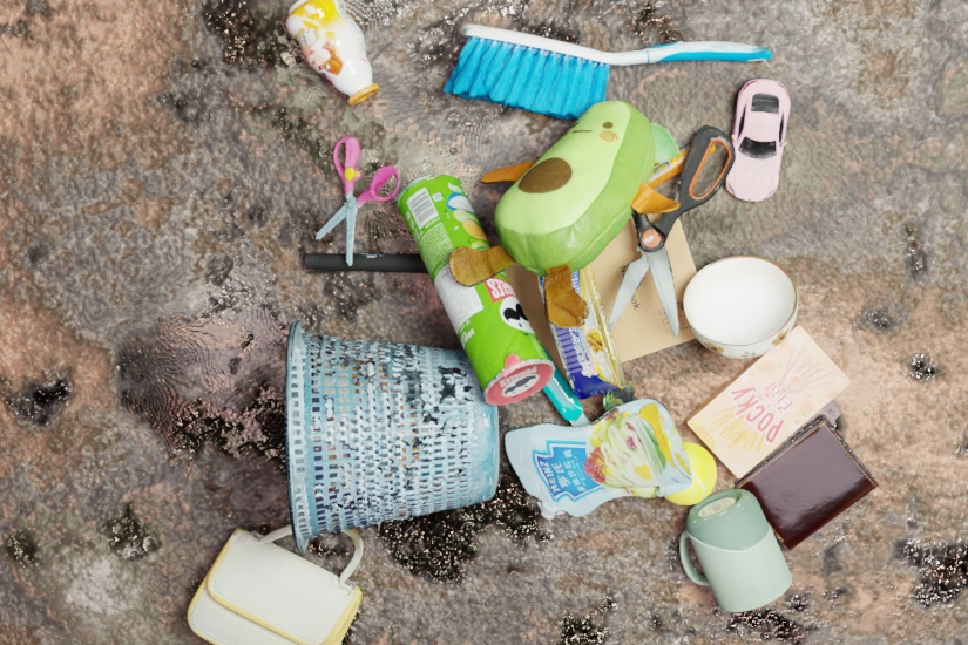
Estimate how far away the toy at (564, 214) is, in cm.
100.6
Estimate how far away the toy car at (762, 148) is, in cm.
108.0
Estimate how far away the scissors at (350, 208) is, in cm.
109.7
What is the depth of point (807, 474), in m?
1.14
